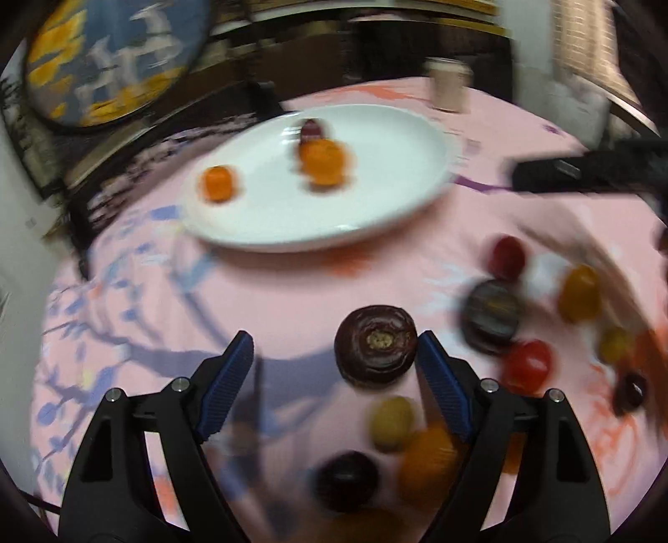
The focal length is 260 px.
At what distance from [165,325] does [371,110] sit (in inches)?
12.27

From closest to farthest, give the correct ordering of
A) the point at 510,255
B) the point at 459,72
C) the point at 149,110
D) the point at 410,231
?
the point at 510,255 < the point at 410,231 < the point at 149,110 < the point at 459,72

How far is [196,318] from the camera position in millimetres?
153

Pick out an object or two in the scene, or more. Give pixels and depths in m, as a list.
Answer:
- dark wrinkled fruit [375, 343]: 0.108 m

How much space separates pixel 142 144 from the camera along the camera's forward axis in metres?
0.25

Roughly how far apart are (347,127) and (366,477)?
32.8 cm

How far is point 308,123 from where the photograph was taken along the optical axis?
0.789 feet

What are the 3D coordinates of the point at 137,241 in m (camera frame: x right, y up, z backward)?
(-0.219, 0.026, -0.225)

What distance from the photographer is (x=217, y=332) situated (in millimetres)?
145

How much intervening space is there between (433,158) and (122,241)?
357mm

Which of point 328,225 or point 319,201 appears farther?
point 319,201

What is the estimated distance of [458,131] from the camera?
0.27 m

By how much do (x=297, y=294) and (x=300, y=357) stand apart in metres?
0.04

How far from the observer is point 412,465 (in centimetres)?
7.0

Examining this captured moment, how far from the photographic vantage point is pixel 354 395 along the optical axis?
0.377 ft

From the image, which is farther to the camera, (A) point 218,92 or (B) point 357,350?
(A) point 218,92

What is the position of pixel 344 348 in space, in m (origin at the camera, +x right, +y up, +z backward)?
(0.005, -0.038, -0.110)

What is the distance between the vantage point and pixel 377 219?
135mm
